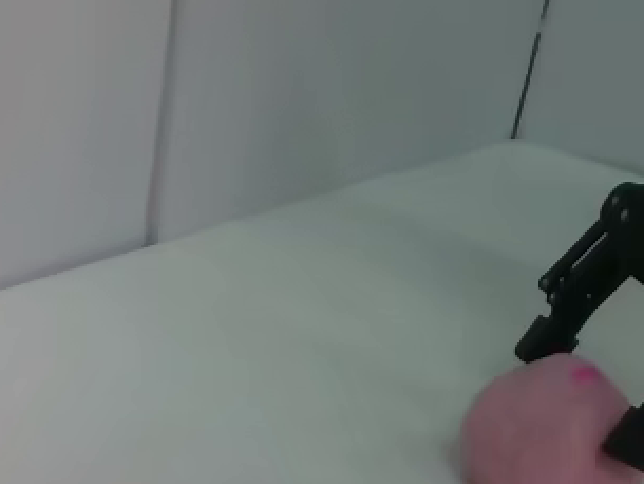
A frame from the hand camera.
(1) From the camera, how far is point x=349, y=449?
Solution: Close to 18.3 in.
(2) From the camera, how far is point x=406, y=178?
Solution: Close to 31.3 in.
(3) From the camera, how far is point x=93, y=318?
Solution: Close to 21.0 in.
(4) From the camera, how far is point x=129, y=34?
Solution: Close to 22.1 in.
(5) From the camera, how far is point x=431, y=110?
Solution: Close to 32.0 in.
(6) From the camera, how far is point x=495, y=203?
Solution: Close to 30.6 in.
